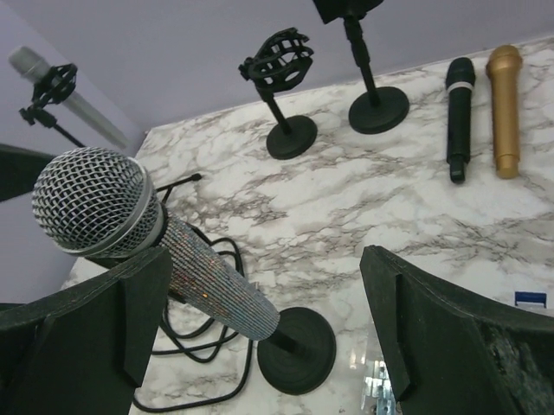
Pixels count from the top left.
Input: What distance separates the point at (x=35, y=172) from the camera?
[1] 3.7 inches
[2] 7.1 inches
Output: [2] 7.1 inches
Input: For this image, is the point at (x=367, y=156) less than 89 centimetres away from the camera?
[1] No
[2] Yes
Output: [2] Yes
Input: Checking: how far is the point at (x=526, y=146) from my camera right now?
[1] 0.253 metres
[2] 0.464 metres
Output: [2] 0.464 metres
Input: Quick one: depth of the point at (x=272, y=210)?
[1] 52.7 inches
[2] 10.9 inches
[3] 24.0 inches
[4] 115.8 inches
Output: [3] 24.0 inches
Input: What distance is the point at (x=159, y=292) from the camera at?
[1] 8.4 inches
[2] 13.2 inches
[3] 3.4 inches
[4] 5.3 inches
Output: [4] 5.3 inches
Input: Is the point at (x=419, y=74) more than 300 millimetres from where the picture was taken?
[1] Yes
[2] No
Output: [1] Yes
